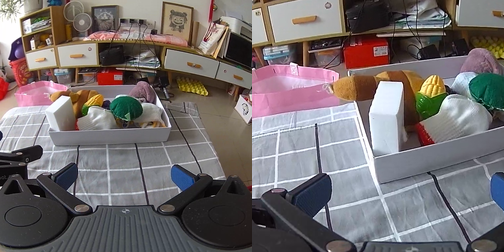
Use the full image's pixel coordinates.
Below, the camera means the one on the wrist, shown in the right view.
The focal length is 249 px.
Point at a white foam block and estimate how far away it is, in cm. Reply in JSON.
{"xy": [386, 117], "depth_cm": 22.9}
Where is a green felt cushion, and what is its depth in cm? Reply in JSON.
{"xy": [492, 90], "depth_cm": 28.5}
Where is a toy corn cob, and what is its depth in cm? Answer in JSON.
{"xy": [429, 94], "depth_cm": 30.0}
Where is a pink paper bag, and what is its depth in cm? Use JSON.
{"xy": [277, 94], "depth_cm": 37.6}
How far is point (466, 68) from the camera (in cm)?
40.9
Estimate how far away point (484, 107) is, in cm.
28.1
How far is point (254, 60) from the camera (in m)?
0.999
